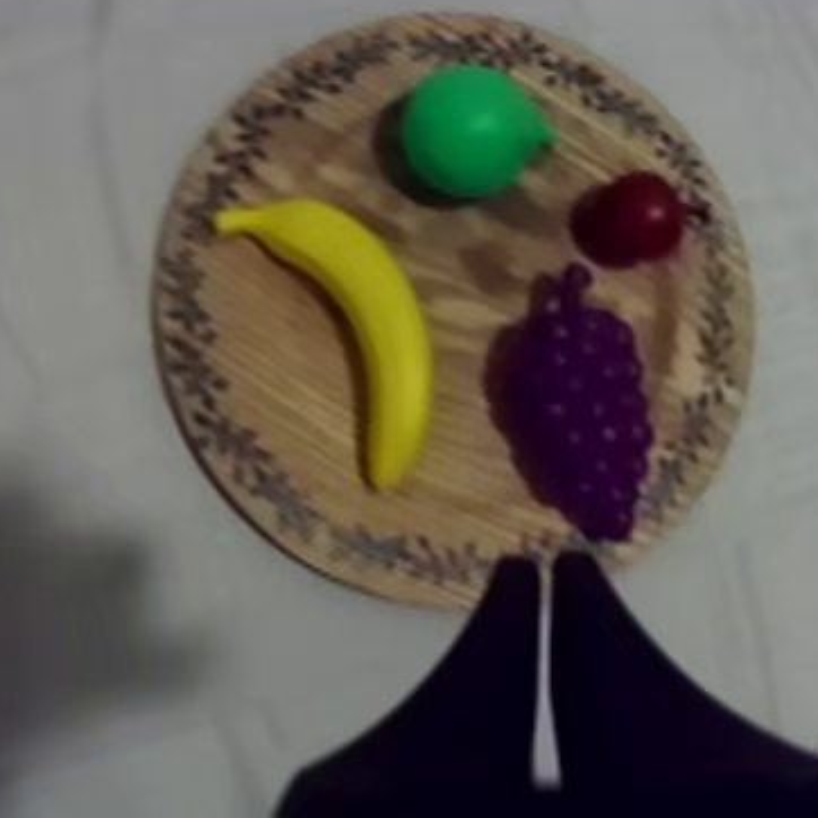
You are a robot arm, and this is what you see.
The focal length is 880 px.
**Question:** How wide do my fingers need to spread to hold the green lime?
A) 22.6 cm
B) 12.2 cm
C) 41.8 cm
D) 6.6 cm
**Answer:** D)

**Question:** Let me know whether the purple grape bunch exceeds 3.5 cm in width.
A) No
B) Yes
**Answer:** B)

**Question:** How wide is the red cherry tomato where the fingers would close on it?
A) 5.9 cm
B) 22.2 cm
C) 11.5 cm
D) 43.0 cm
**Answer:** A)

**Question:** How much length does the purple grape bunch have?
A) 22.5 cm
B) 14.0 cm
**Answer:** B)

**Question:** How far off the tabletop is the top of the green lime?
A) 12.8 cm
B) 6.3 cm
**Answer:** B)

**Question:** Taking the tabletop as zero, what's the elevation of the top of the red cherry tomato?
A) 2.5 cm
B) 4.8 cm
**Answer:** B)

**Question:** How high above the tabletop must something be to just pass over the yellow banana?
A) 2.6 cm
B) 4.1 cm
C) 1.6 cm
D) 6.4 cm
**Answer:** B)

